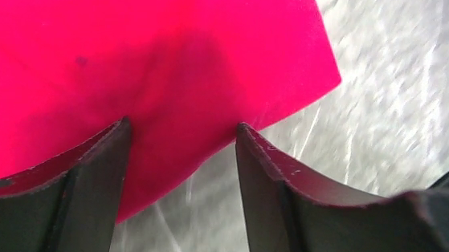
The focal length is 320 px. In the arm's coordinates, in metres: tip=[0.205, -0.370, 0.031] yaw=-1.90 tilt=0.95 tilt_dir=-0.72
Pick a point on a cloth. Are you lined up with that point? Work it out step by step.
Cloth: at (164, 12)
Spot straight below the gripper: (169, 124)
Error right in the picture ≈ -0.005 m
Error up in the picture ≈ 0.057 m
Picture right, in the arm's axes = (cos(yaw), sin(yaw)) = (cos(-1.90), sin(-1.90)) = (-0.323, -0.946)
Picture up, in the arm's axes = (-sin(yaw), cos(yaw)) = (0.946, -0.323)
Move = error right × picture right + error up × picture up = -0.005 × (-0.323, -0.946) + 0.057 × (0.946, -0.323) = (0.056, -0.014) m
Target = tip + move = (0.205, -0.370) + (0.056, -0.014) = (0.261, -0.384) m
Length of the move = √(0.056² + (-0.014)²) = 0.058 m
Lined up (within 0.02 m)? 0.058 ≥ 0.02, so no
